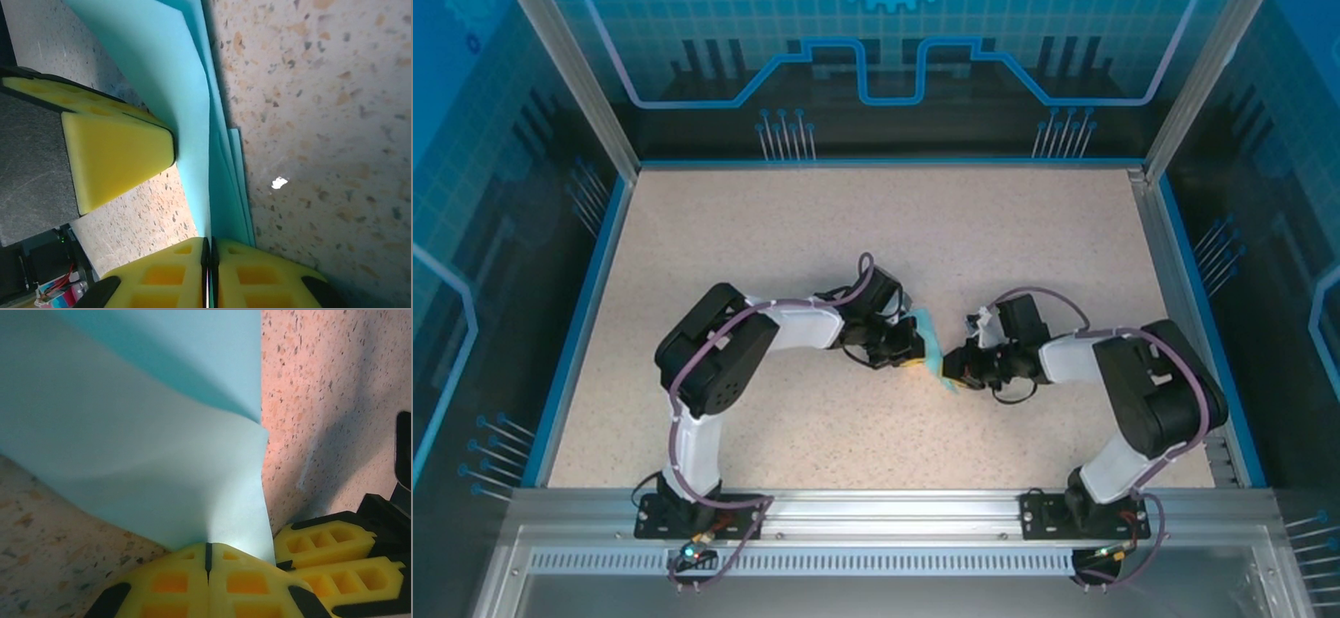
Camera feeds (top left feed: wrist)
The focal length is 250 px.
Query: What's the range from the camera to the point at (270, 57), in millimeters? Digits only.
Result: 62
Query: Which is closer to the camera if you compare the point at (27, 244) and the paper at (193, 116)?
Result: paper at (193, 116)
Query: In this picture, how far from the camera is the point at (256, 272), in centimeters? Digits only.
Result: 7.0
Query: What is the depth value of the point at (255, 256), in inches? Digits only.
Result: 2.9
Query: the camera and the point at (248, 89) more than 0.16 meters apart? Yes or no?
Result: No.
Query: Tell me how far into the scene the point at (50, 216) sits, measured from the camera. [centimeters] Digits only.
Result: 8.4
